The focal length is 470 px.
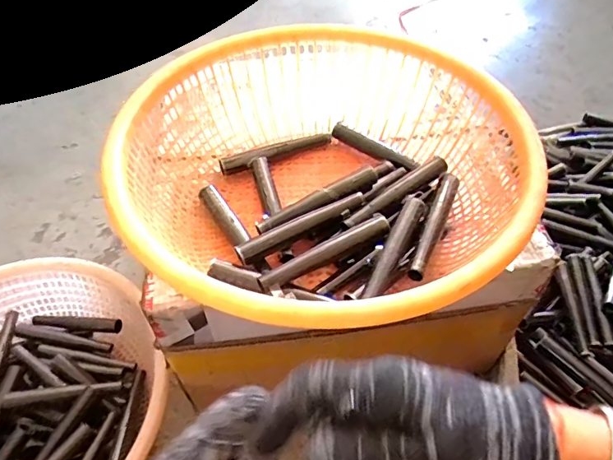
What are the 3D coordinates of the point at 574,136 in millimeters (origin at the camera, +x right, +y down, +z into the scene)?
(571, -199, 999)

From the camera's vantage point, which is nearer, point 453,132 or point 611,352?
point 453,132

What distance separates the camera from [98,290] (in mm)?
740

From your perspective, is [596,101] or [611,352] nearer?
[611,352]

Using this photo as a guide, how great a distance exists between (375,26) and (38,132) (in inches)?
38.56

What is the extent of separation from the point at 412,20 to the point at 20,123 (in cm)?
107.8

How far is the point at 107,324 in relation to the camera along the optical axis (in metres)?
0.722

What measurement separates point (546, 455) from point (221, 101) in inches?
19.69

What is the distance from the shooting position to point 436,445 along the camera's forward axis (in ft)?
0.680

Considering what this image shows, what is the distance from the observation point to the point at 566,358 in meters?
0.684

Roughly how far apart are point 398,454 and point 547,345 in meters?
0.582

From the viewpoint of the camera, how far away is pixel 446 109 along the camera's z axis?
554mm

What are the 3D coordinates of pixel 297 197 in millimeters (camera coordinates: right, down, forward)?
(-11, -39, 559)

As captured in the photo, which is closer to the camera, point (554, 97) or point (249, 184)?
point (249, 184)

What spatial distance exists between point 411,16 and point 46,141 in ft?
3.417

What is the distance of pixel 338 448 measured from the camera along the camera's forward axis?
0.708 ft

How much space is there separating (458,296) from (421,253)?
0.387 feet

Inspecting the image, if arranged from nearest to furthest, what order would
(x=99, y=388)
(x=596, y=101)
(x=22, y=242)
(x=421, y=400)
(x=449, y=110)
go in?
1. (x=421, y=400)
2. (x=449, y=110)
3. (x=99, y=388)
4. (x=22, y=242)
5. (x=596, y=101)

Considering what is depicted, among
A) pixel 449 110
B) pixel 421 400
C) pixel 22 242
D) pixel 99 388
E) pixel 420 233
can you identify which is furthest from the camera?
pixel 22 242

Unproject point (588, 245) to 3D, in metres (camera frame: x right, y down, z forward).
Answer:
(0.484, 0.027, 0.806)

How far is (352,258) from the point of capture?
0.479 metres

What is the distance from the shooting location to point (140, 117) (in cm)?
48.1

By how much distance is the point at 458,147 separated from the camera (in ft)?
1.808
